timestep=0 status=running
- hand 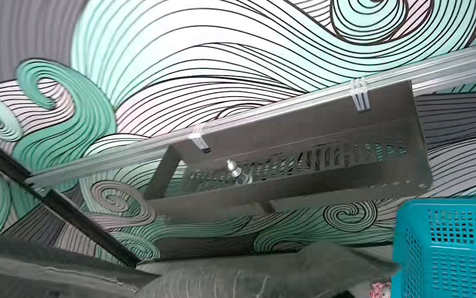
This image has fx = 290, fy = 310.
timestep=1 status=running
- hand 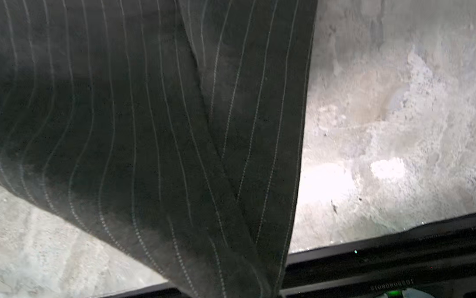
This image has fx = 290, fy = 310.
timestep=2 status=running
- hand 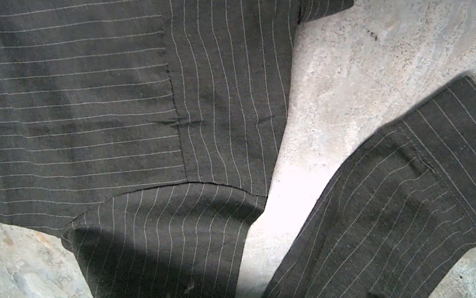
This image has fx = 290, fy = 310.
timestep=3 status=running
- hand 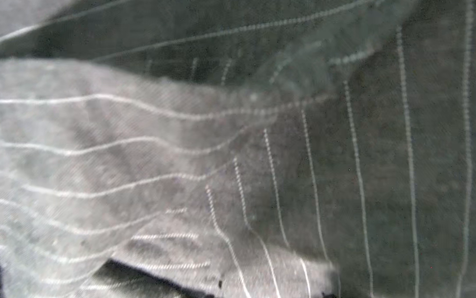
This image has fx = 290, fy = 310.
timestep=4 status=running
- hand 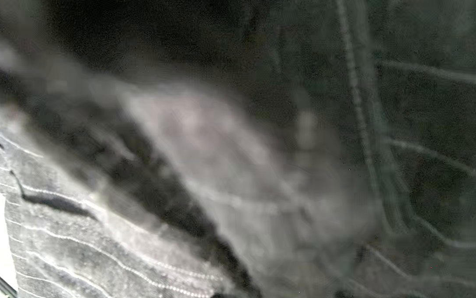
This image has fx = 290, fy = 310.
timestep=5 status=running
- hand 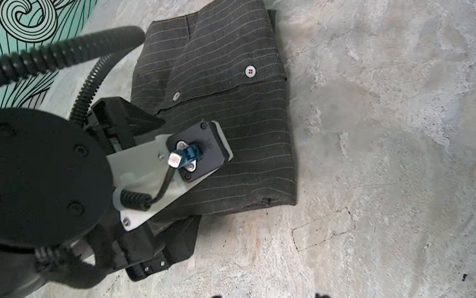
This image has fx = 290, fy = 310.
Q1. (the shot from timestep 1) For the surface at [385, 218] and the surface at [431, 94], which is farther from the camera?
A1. the surface at [385, 218]

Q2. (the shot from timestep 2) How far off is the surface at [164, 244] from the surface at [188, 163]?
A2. 8.0cm

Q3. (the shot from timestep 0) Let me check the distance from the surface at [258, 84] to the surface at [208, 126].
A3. 12.0cm

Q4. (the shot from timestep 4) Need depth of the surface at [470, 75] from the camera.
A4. 4.3cm

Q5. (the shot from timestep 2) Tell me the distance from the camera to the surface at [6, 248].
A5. 33.8cm

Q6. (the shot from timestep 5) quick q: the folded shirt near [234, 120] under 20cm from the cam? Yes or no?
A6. no

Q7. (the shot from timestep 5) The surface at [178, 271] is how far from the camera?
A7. 31.4cm

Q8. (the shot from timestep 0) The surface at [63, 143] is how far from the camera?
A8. 69.2cm

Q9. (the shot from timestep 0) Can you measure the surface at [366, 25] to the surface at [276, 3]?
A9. 11.8cm

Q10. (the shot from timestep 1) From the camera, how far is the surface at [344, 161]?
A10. 21.3cm

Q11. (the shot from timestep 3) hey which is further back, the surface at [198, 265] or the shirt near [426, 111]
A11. the surface at [198, 265]

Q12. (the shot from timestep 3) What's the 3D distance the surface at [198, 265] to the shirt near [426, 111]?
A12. 8.6cm

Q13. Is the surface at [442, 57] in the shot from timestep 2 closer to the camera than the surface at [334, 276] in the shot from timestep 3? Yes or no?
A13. no

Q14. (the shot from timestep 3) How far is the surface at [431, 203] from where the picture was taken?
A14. 7.4cm

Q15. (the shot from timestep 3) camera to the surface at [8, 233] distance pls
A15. 12.4cm

